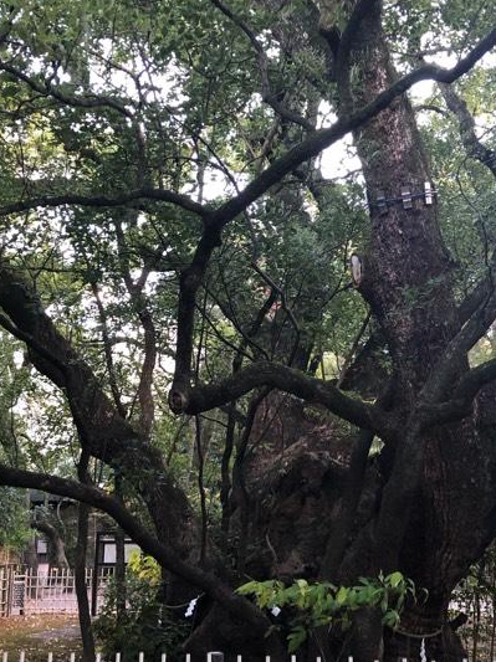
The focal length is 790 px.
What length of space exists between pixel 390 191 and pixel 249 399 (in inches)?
119

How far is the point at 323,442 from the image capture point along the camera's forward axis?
9154mm

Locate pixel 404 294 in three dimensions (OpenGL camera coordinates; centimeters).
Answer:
(143, 33, -713)

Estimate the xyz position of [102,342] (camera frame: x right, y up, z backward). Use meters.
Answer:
(-1.58, -0.12, -8.71)

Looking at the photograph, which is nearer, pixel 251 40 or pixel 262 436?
pixel 251 40

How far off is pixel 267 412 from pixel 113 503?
3099 mm

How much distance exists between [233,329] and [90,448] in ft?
8.22

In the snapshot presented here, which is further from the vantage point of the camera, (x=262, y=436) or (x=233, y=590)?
(x=262, y=436)

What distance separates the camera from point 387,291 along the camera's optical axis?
7.48 m

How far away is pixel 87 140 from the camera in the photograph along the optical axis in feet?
22.6

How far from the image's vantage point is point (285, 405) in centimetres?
995

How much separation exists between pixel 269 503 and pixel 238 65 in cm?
485

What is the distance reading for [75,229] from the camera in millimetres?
7356

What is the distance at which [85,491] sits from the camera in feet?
23.4

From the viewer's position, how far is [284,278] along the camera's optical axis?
7.53 metres

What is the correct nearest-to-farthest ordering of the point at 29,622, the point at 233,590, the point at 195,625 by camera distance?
the point at 233,590
the point at 195,625
the point at 29,622

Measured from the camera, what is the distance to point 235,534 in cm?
913

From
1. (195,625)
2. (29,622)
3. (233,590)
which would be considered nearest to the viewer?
(233,590)

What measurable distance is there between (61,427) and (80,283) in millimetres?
2574

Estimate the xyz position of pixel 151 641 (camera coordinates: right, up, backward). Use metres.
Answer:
(-1.03, -3.32, -8.56)

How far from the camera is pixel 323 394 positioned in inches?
268

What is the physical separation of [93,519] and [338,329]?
15.8 m

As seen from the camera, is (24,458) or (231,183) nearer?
(231,183)
